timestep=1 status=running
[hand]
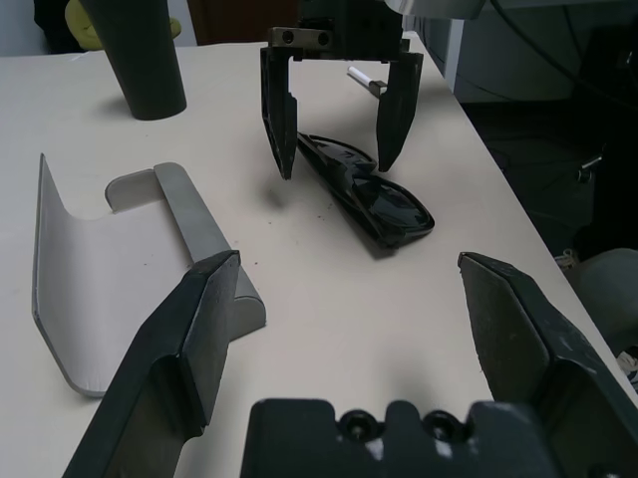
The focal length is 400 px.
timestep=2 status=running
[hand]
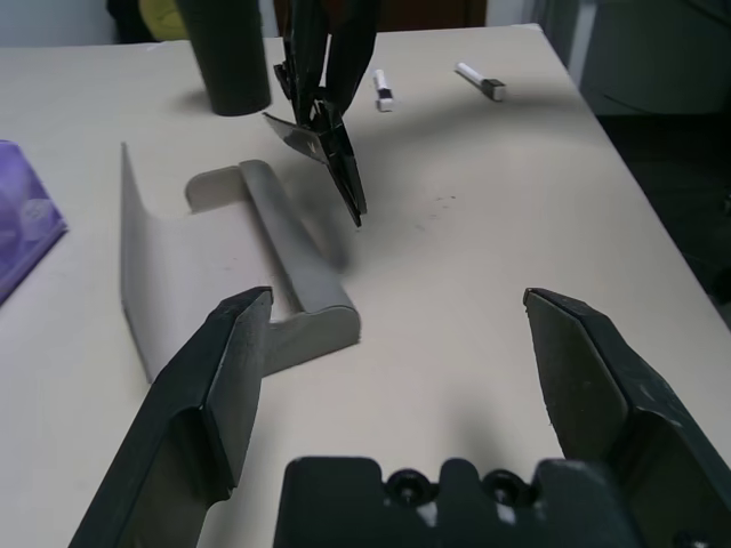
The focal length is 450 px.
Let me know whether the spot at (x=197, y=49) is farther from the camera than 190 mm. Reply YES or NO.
YES

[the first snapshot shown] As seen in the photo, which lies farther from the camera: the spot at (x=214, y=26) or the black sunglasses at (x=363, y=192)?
spot at (x=214, y=26)

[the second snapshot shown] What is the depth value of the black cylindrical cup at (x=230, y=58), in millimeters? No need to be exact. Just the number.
408

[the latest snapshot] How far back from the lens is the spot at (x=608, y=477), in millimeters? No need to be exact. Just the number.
59

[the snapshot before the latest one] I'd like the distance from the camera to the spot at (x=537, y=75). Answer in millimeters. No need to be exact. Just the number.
2028

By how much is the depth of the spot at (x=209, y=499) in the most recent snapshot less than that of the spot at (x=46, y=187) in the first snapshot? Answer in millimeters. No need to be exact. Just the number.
136

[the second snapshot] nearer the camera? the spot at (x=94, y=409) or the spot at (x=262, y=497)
spot at (x=262, y=497)

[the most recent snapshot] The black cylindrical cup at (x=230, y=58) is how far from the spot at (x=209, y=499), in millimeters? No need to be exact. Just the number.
414

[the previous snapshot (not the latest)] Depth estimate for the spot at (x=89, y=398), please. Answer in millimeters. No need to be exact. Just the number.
170

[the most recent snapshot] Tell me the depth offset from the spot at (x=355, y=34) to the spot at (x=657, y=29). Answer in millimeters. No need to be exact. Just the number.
1662

